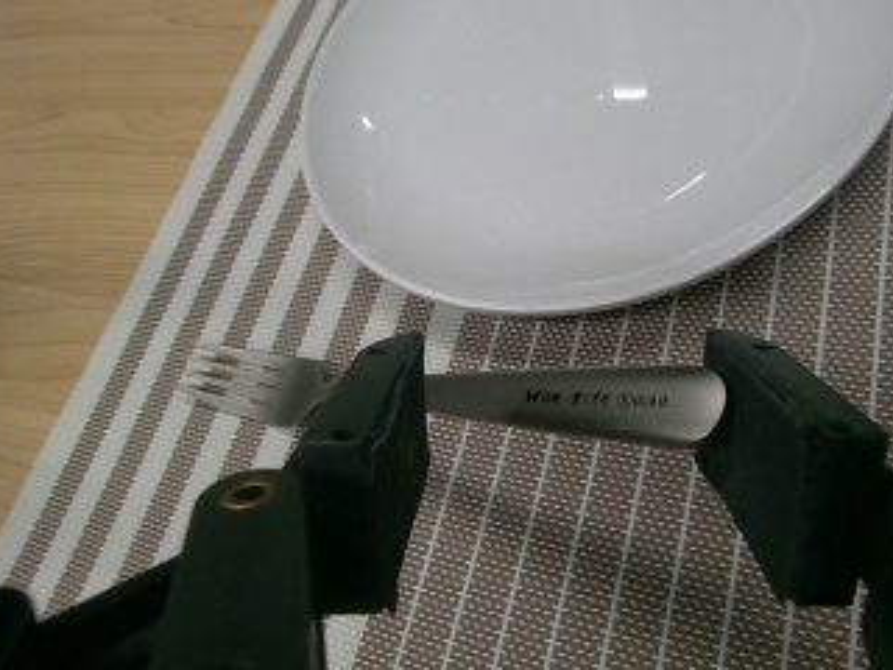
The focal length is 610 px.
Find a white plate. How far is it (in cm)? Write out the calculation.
Pixel: (567, 149)
Opposite edges: (305, 157), (860, 157)
Apparent size = 860 − 305 = 555 px
Physical size ≈ 17.3 cm
Distance from the camera = focal length × physical size ÷ apparent size = 610 × 17.3 ÷ 555 = 19.0 cm
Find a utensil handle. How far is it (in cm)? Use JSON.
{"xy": [531, 403], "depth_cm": 11.1}
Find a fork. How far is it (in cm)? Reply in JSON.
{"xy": [283, 383], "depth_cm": 19.9}
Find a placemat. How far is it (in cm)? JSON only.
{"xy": [579, 565], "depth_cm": 15.2}
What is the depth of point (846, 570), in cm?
7.4
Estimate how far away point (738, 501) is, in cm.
8.9
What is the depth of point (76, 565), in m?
0.20
